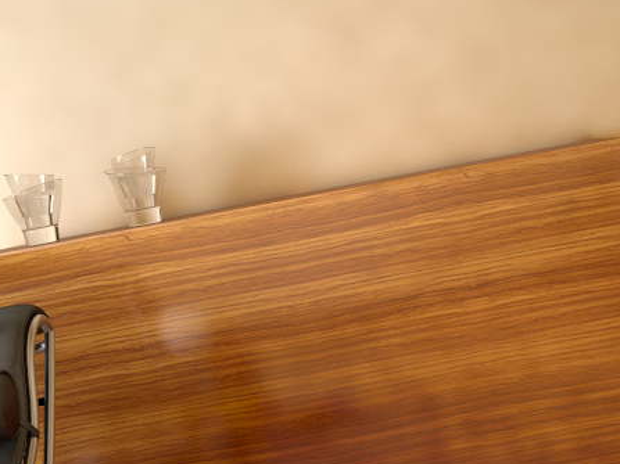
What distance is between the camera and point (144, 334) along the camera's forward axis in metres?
3.03

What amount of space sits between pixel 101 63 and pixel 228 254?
2.54ft

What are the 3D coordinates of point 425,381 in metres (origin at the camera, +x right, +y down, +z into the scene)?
(0.28, 0.37, 2.99)

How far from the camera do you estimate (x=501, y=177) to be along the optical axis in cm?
294

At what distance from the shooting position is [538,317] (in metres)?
2.96

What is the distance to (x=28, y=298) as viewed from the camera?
304 cm

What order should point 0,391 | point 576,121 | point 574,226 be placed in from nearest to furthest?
point 0,391, point 574,226, point 576,121

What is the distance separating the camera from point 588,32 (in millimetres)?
3332

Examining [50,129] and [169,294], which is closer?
[169,294]

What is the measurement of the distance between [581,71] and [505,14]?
0.26 metres

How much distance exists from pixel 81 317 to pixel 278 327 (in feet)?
1.58

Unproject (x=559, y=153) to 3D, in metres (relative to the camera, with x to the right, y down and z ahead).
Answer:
(0.60, -0.19, 2.92)

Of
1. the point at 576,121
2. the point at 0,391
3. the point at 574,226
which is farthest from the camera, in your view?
the point at 576,121

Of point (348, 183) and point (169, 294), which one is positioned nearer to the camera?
point (169, 294)

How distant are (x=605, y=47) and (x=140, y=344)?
1.49 metres

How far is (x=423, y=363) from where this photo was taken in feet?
9.79

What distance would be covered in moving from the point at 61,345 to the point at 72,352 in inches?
1.2

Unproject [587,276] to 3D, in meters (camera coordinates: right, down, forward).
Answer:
(0.68, 0.11, 2.94)

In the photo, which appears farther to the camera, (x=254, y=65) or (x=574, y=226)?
(x=254, y=65)

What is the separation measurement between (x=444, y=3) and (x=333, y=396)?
1136 millimetres

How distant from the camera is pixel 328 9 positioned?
3378 mm

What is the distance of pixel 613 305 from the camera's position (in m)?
2.94

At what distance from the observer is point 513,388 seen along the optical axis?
297cm
